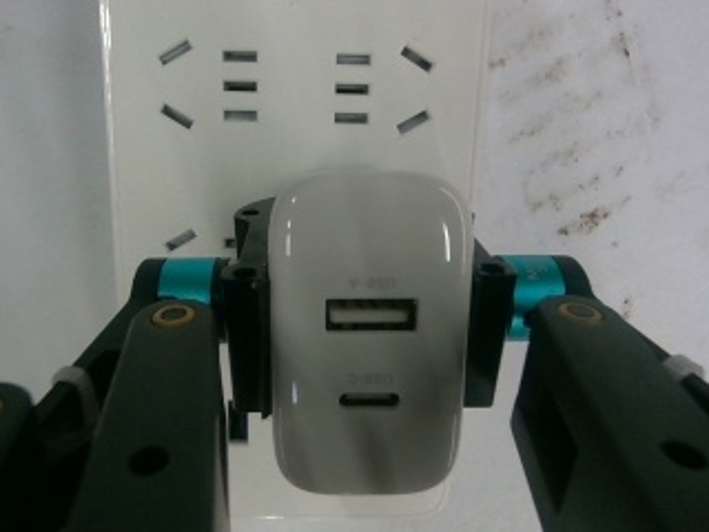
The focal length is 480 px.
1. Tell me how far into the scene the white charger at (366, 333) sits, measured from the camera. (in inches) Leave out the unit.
3.4
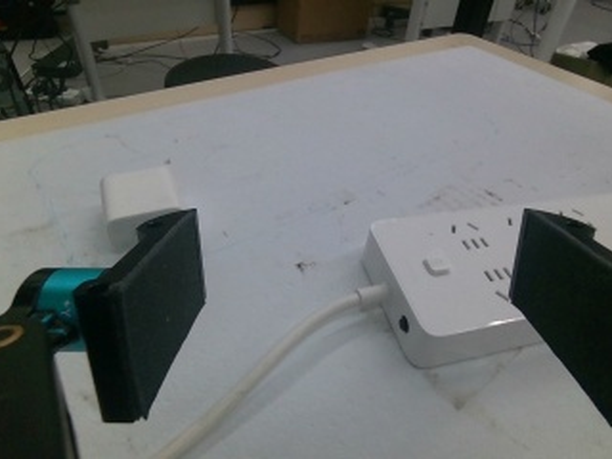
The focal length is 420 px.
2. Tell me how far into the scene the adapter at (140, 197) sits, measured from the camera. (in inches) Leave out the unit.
10.4
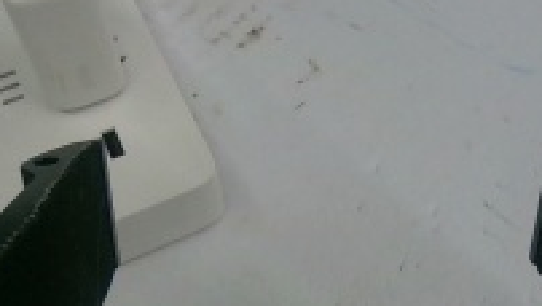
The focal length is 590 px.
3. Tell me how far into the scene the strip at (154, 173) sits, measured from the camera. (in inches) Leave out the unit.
7.6
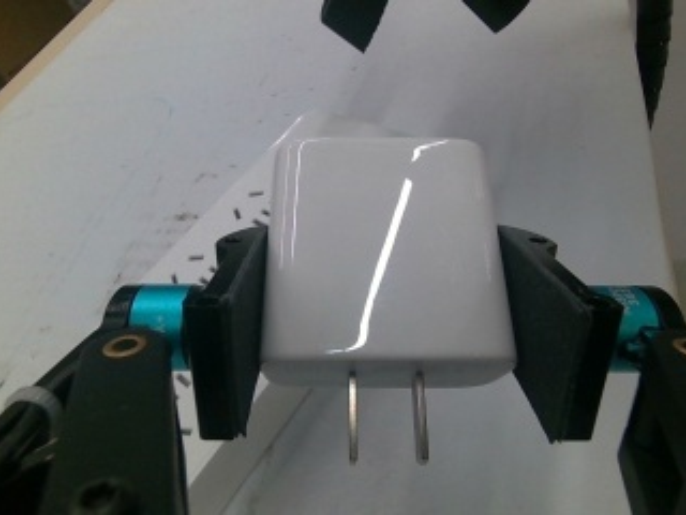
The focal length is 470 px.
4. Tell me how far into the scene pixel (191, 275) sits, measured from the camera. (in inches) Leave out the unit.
8.0
